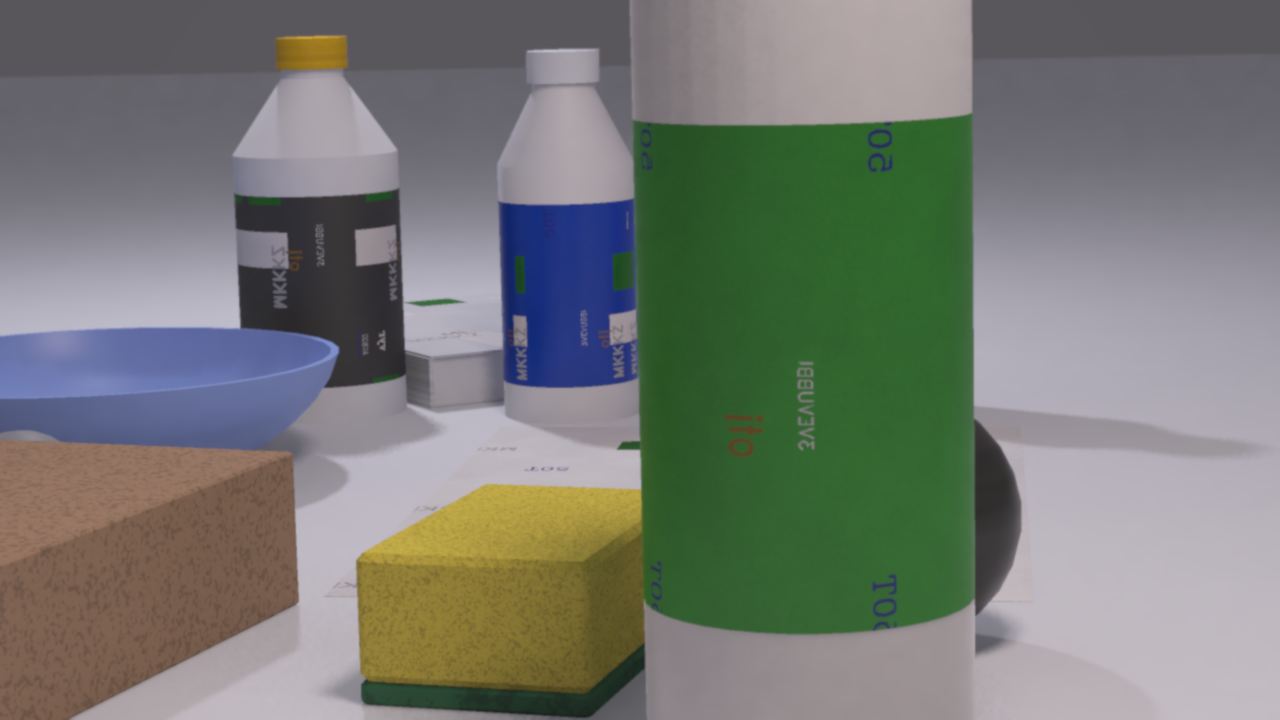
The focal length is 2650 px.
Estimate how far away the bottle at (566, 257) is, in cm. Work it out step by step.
Real size: about 15.3 cm
Edges: (562, 50), (571, 423)
Size in the image = sqrt((571 - 562)^2 + (423 - 50)^2) = 373 px
Depth = focal length * real size / size in the image = 2650 * 15.3 / 373 = 108.7 cm
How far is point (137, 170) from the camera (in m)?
2.65
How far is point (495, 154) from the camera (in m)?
2.77
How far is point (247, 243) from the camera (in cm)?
110.7
